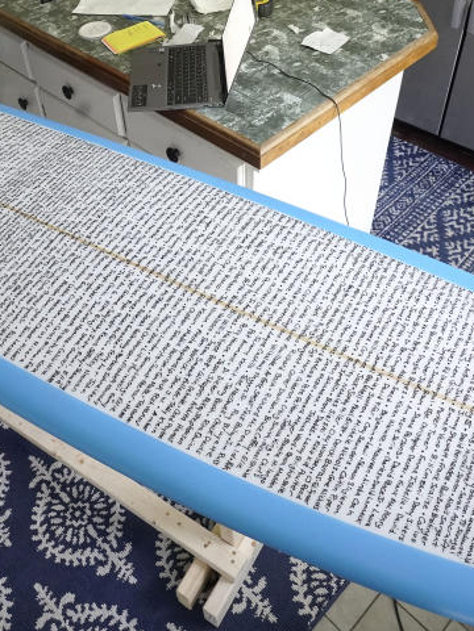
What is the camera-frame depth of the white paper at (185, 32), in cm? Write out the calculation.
Edges: (167, 44), (204, 28)
Real span across the line of sight ≈ 12.0 cm
Apparent span = √((204 - 167)² + (44 - 28)²) = 40 px
Focal length ≈ 620 px
Distance from the camera = focal length × real span / apparent span = 620 × 12.0 / 40 = 186.0 cm
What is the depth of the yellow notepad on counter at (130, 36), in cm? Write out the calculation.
Edges: (106, 47), (159, 27)
Real span across the line of sight ≈ 16.9 cm
Apparent span = √((159 - 106)² + (47 - 27)²) = 57 px
Distance from the camera = focal length × real span / apparent span = 620 × 16.9 / 57 = 183.8 cm
